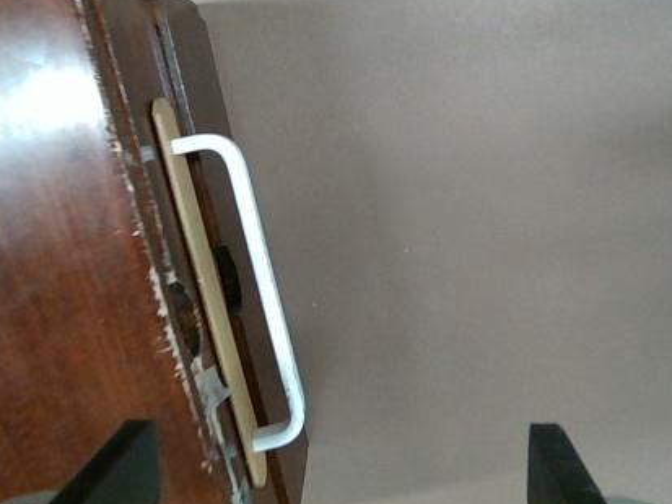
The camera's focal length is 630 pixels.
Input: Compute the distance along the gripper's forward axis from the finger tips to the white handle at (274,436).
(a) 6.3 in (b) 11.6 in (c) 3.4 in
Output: a
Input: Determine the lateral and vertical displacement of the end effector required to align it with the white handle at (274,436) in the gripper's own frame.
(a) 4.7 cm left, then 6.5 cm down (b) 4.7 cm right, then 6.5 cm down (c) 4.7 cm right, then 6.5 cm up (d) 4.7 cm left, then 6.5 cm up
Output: a
